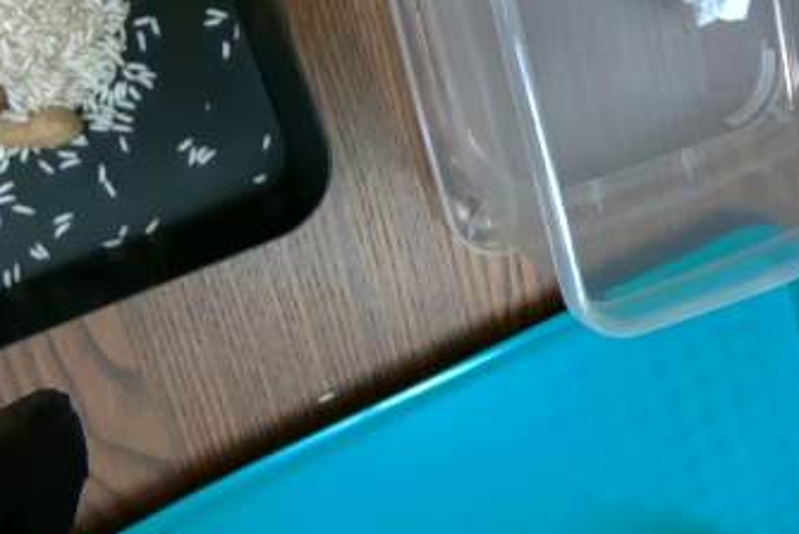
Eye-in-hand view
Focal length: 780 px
To point straight at the teal tray at x=599, y=460, the robot's hand shifts in its camera picture down.
The arm's lateral step to align the jaws with the teal tray at x=599, y=460 is 66 mm right.
In the pointing direction, the distance still to close between the jaws and the teal tray at x=599, y=460 is 188 mm.
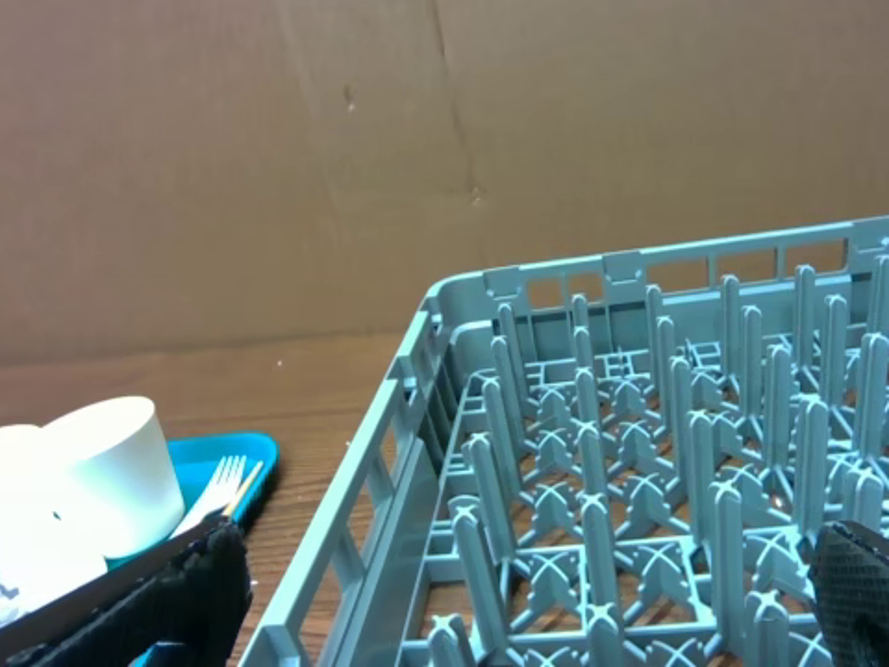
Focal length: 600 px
The arm's lateral step to align the jaws with the white cup at x=117, y=501 is 249 mm left.
In the pointing direction, the distance still to close between the jaws and the white cup at x=117, y=501 is 210 mm.
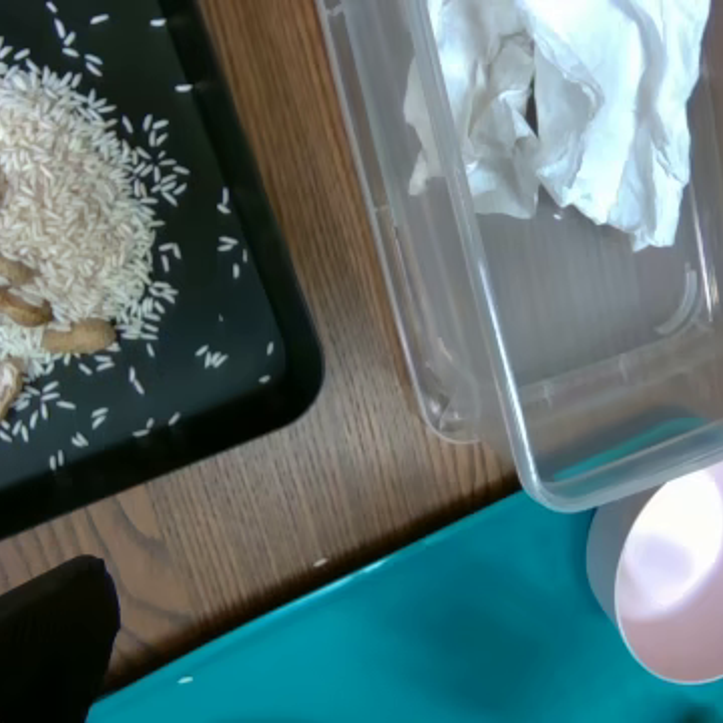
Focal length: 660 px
The arm's lateral step to align the jaws with the white cup at x=709, y=529 is 162 mm right.
In the pointing direction, the distance still to close between the jaws and the white napkin at x=593, y=53 is 201 mm.
